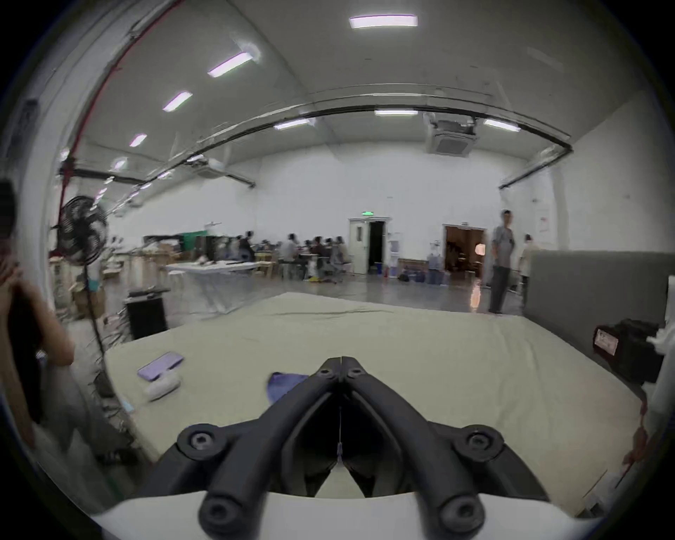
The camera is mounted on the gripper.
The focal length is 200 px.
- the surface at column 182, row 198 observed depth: 9.8 m
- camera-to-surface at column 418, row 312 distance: 1.3 m
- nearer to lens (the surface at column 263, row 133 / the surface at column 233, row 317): The surface at column 233, row 317
